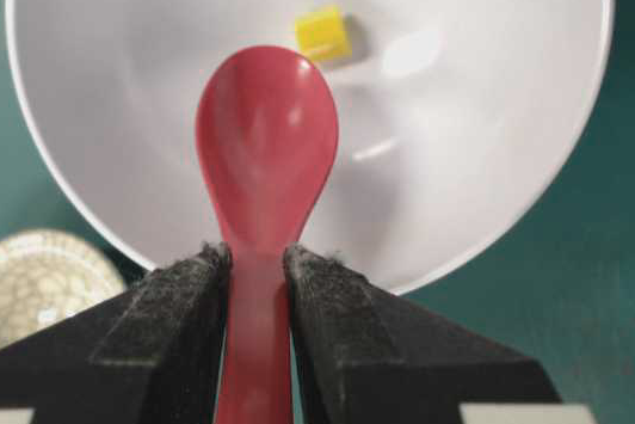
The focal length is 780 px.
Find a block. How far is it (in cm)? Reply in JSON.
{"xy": [322, 31], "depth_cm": 23.3}
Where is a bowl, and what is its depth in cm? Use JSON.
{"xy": [491, 116], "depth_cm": 21.7}
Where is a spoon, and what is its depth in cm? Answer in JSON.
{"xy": [267, 139], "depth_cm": 18.7}
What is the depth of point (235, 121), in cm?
19.0
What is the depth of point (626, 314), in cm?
24.6
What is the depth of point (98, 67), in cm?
23.0
